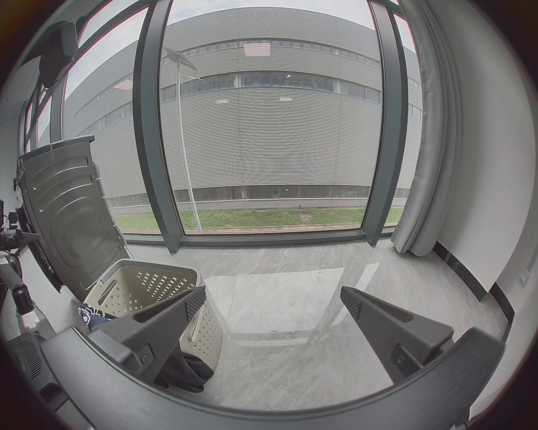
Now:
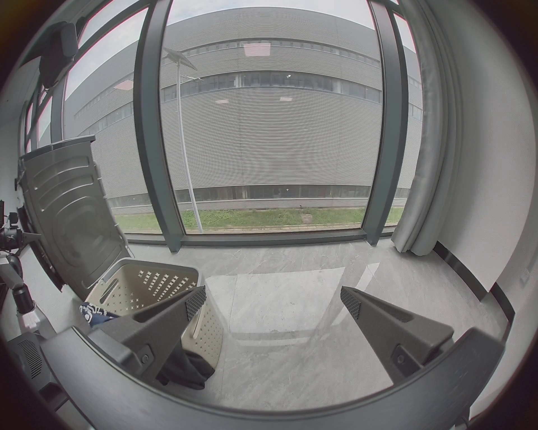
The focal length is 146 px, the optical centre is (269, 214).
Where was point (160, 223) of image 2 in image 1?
[159, 223]
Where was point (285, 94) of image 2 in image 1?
[285, 94]
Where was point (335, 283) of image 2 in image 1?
[334, 284]
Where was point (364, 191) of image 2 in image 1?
[364, 192]
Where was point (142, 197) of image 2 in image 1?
[141, 197]
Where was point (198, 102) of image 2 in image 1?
[197, 102]
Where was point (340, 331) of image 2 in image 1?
[340, 332]
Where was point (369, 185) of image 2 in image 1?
[368, 185]
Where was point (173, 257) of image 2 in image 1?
[171, 258]
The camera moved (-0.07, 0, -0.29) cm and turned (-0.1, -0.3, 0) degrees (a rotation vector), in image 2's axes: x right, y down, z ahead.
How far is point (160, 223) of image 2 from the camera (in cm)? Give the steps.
In image 1: (159, 223)
Lens distortion: too large to triangulate
Depth ≈ 81.1 cm
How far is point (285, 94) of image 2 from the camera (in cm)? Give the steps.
In image 1: (285, 94)
Lens distortion: too large to triangulate
Depth ≈ 66.6 cm
